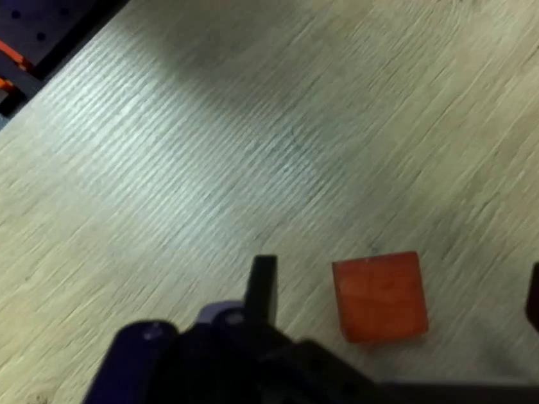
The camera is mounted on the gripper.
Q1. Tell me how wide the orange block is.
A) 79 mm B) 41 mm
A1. B

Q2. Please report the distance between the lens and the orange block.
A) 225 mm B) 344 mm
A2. A

